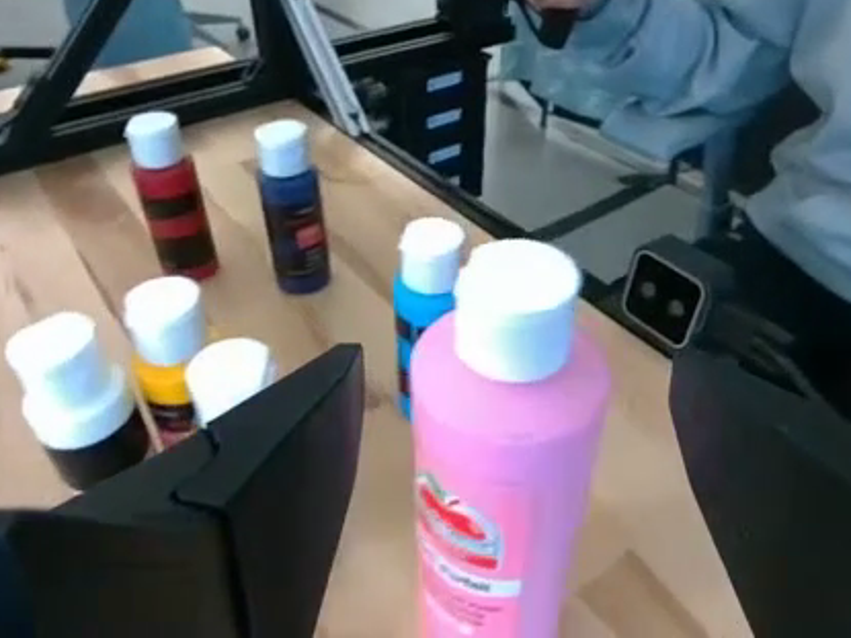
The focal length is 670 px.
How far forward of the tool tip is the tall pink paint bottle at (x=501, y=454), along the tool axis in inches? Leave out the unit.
1.2

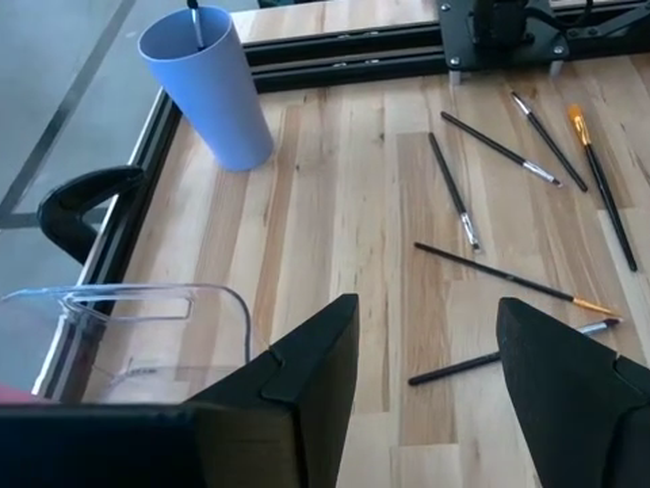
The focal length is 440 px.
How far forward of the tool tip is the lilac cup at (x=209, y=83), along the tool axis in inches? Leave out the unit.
10.8

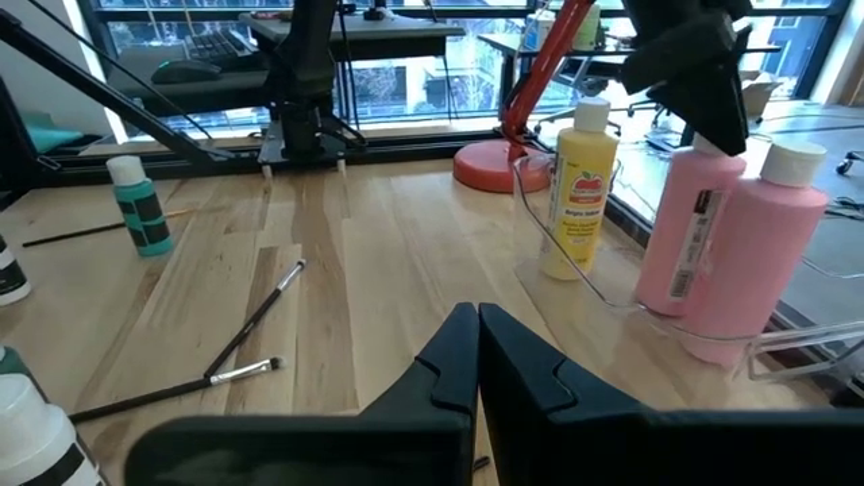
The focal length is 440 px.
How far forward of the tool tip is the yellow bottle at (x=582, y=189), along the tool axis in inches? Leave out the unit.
10.5

